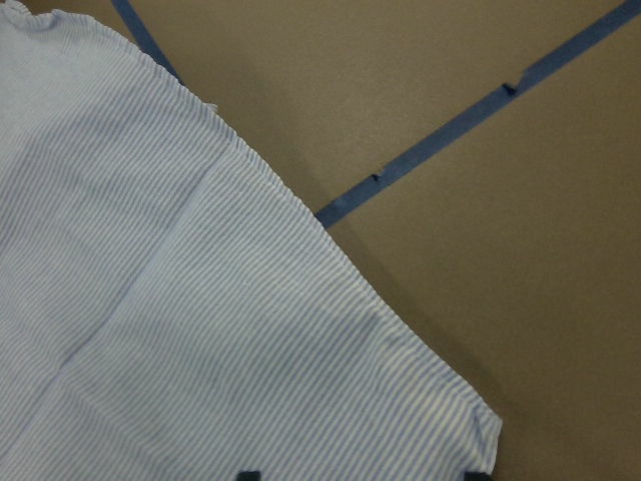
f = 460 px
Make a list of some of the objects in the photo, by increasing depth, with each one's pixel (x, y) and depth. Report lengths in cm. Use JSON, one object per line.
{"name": "striped cloth", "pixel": [170, 309], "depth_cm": 19.8}
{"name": "blue tape strip", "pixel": [337, 209], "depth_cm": 20.7}
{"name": "blue tape strip", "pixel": [141, 35], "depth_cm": 29.0}

